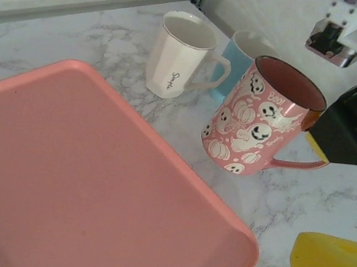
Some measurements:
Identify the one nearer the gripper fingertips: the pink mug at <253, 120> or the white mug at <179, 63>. the pink mug
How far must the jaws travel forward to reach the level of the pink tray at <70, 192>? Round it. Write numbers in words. twenty-one centimetres
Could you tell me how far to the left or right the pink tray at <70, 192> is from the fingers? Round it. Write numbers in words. left eight centimetres
